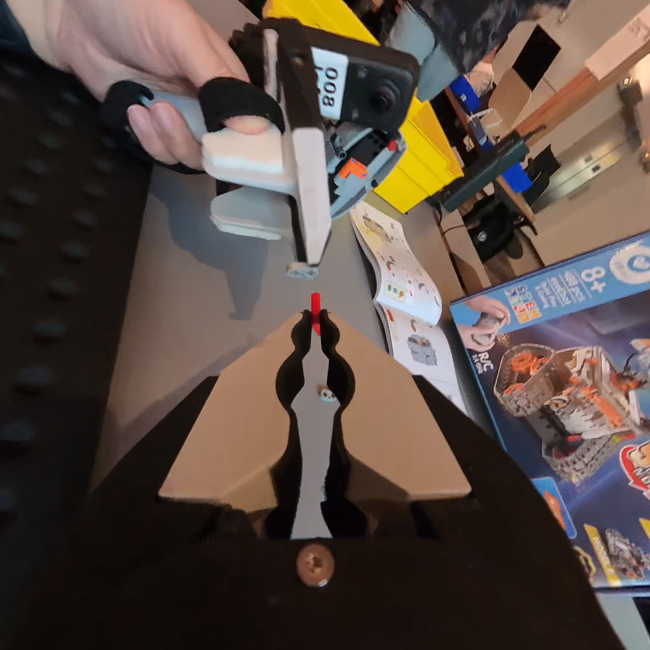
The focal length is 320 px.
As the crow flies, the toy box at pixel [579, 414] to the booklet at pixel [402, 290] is 22.3 centimeters.
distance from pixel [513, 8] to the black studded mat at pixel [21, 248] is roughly 186.5 centimeters
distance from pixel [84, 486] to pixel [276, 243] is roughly 22.6 centimeters
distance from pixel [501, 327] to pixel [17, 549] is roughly 43.8 centimeters
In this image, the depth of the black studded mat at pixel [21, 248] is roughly 13.8 centimeters.
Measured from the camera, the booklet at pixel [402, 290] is 37.6 centimeters away.
